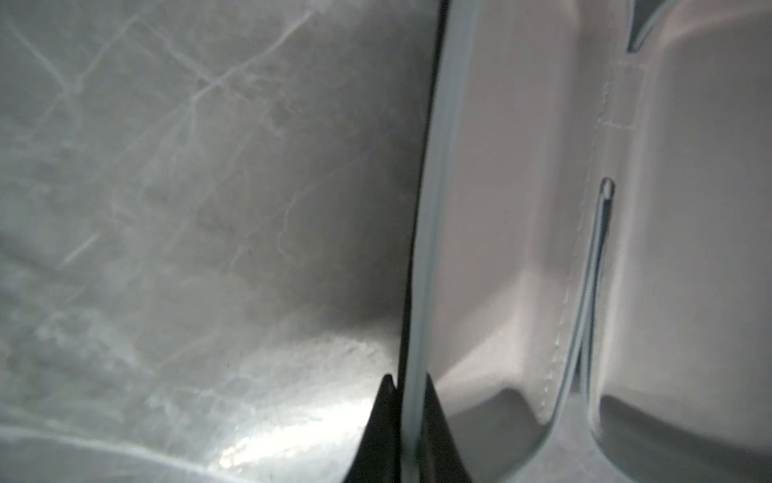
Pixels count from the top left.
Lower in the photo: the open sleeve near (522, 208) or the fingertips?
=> In the photo, the fingertips appear lower than the open sleeve near (522, 208).
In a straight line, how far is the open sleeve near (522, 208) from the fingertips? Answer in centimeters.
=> About 8.1 centimeters from the open sleeve near (522, 208).
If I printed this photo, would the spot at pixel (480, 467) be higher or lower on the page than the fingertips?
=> The spot at pixel (480, 467) is lower in the photo.
